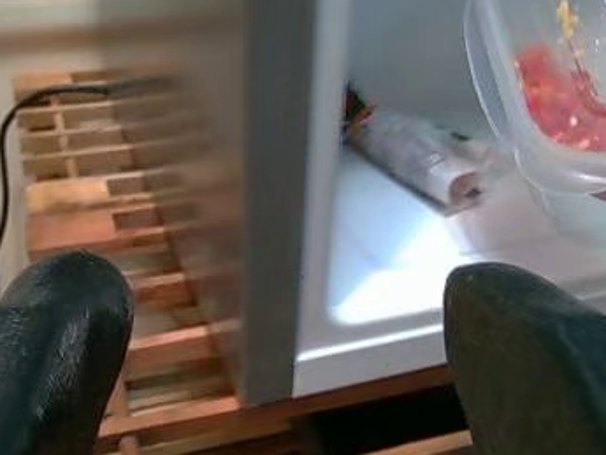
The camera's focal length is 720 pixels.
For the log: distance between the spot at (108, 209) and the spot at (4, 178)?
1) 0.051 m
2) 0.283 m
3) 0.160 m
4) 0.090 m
2
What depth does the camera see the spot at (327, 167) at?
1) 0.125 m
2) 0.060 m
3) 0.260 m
3
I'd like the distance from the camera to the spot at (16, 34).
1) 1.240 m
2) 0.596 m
2
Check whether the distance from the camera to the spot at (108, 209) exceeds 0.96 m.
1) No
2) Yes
1
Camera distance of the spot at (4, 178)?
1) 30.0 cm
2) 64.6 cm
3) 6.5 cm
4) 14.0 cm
2
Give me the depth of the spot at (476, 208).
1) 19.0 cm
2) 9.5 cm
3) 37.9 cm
3
